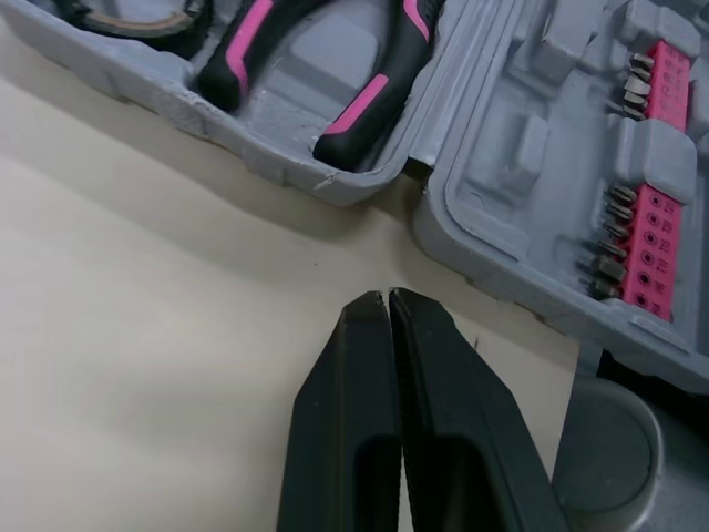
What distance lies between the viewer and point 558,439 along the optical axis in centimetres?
13.1

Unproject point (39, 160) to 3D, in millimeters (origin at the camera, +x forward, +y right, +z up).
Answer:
(117, -84, 29)

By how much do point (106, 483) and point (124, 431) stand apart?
0.038 feet

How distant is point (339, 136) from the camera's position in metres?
0.12

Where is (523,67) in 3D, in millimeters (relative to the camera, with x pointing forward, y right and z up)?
(162, 65, 76)

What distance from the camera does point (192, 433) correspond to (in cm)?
10.7

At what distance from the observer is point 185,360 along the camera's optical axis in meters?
0.11

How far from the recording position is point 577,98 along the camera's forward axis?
17.0 cm

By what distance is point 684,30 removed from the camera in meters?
0.18

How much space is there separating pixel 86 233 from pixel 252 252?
4.3cm

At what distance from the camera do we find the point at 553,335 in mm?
141

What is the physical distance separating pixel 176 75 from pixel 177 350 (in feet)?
0.24

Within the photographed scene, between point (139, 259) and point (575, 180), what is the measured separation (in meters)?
0.14

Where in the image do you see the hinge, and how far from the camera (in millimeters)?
(417, 169), 124 millimeters

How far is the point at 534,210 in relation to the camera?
0.14 m

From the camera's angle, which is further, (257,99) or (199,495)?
(257,99)
